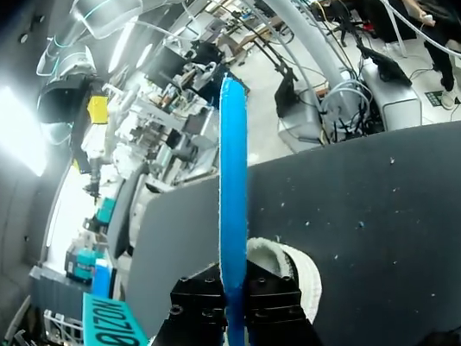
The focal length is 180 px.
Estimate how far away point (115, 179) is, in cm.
430.7
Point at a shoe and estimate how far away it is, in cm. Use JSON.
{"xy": [299, 270], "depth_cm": 11.7}
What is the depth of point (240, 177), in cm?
7.6
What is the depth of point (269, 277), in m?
0.087
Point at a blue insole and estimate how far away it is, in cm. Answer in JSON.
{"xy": [232, 210], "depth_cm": 7.7}
